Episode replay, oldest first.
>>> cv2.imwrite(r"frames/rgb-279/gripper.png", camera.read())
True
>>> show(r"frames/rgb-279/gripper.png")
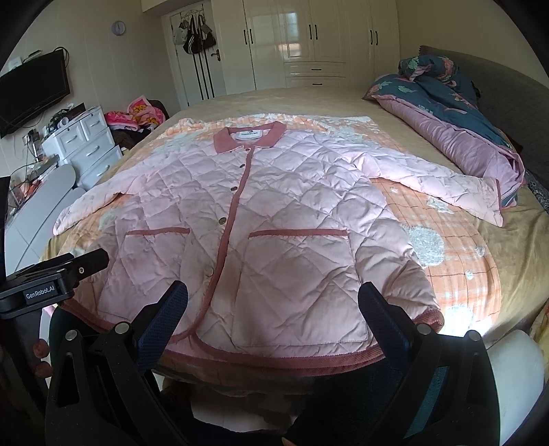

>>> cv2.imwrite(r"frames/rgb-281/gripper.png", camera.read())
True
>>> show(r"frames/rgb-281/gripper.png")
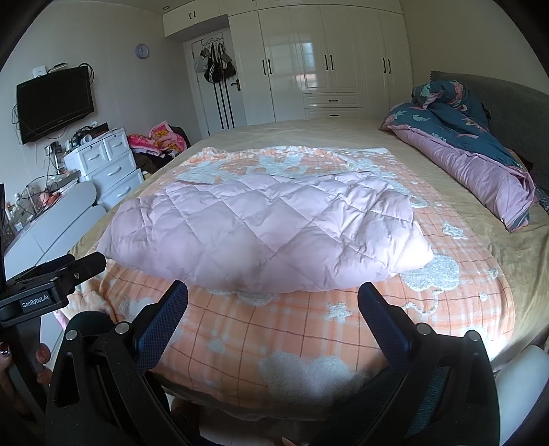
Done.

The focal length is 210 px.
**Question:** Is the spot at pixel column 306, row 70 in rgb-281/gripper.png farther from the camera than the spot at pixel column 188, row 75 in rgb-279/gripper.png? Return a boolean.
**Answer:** false

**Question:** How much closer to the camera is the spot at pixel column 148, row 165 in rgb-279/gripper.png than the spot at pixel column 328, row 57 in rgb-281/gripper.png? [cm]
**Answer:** 141.9 cm

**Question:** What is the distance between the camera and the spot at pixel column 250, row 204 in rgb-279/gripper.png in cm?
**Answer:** approximately 36.8 cm

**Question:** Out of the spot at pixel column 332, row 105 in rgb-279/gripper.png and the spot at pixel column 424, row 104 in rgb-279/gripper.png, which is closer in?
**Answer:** the spot at pixel column 424, row 104 in rgb-279/gripper.png

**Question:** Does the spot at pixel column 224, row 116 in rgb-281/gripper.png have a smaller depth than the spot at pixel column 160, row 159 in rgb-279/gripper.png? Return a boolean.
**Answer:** false

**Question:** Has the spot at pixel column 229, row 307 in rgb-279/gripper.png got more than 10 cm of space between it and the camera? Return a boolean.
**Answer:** true

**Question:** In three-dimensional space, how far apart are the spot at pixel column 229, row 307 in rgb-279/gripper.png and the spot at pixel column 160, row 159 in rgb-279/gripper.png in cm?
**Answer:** approximately 54.8 cm

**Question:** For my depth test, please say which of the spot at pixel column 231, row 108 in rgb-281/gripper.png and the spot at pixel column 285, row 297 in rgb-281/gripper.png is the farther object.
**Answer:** the spot at pixel column 231, row 108 in rgb-281/gripper.png

